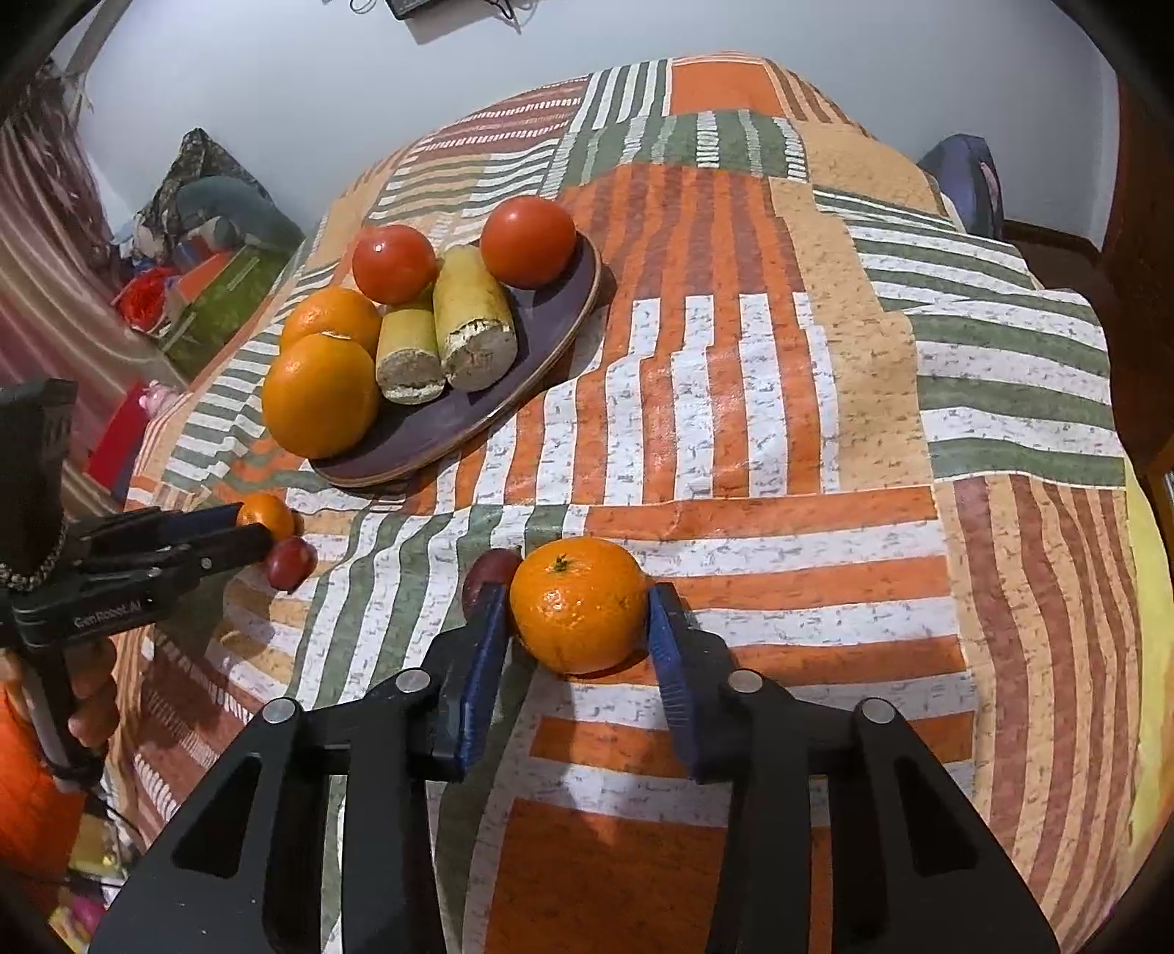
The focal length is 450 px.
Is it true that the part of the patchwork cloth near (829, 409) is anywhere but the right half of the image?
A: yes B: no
B: no
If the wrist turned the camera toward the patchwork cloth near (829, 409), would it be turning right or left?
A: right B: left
A: right
